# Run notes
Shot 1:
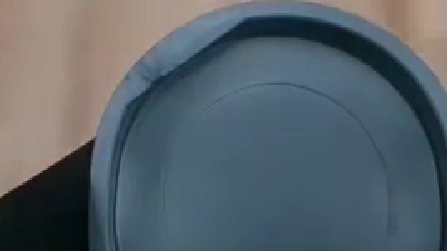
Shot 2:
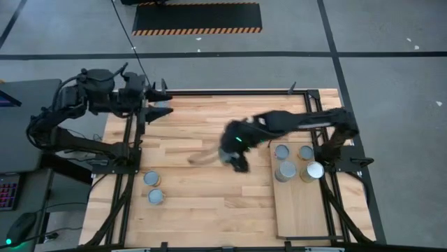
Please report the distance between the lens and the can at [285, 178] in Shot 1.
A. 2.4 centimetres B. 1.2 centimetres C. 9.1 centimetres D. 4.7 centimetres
C
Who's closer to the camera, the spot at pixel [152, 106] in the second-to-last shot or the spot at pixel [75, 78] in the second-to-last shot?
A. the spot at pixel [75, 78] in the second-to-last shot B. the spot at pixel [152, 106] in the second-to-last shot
B
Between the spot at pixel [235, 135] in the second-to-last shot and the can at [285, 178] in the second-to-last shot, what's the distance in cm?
1.1 centimetres.
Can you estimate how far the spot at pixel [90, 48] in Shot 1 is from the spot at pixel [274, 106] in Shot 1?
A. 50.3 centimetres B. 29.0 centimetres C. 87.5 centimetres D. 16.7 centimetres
B
